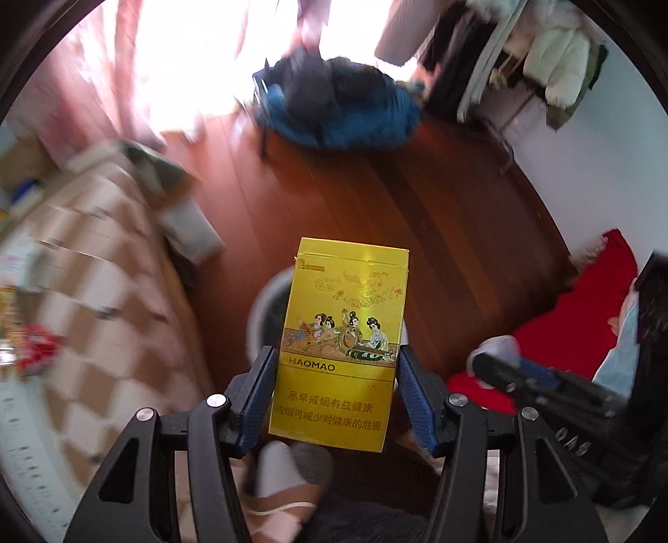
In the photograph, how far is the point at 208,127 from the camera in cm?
78.0

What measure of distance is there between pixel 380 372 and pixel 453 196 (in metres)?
1.067

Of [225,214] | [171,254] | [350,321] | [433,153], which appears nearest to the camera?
[350,321]

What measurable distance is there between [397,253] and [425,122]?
55.84 inches

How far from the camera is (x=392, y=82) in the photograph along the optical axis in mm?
681

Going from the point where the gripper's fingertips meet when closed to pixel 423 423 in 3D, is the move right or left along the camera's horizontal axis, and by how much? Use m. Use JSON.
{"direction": "right", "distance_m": 0.027}

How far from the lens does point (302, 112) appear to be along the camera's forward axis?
25.11 inches

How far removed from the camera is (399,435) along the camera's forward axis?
595mm

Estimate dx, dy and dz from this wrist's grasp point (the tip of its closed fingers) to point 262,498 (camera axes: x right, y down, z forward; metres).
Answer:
(-0.108, 0.284, 0.139)

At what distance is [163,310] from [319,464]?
0.468 meters

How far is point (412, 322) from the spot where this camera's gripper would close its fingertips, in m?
0.628

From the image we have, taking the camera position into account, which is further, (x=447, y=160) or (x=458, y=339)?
(x=447, y=160)

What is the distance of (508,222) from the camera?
103.3 centimetres

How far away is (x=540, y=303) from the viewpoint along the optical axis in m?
0.920

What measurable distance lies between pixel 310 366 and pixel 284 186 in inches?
29.89

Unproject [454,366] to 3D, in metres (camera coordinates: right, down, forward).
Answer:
(0.364, 0.254, 0.702)

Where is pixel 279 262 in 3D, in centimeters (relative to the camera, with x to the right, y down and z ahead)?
(-15.1, -5.7, 67.4)

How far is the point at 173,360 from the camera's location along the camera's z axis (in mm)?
226

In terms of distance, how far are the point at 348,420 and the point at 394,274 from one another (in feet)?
0.208

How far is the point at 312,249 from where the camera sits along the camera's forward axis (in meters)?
0.107

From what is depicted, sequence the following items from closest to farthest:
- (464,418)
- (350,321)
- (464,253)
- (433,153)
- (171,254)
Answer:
1. (464,418)
2. (350,321)
3. (171,254)
4. (464,253)
5. (433,153)

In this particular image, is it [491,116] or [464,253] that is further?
[491,116]

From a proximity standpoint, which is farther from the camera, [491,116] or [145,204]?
[491,116]

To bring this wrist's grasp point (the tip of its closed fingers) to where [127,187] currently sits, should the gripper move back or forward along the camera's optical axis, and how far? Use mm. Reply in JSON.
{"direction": "forward", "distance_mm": 94}

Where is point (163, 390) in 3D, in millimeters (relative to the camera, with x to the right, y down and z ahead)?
(-155, 96, 179)

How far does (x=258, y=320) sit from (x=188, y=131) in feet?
2.739

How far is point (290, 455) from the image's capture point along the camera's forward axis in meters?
0.454
